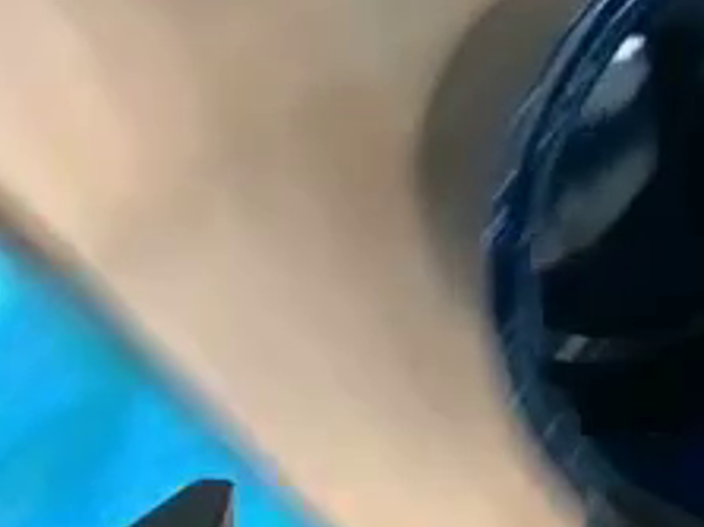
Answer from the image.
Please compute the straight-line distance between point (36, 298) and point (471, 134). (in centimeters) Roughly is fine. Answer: Around 10 centimeters, point to point.
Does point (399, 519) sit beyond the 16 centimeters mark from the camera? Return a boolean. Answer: true
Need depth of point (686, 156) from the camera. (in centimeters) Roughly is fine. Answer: That's 22 centimeters.
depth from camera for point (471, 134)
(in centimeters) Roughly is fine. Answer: 22 centimeters from the camera.
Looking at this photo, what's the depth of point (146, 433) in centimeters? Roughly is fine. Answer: 24 centimeters from the camera.
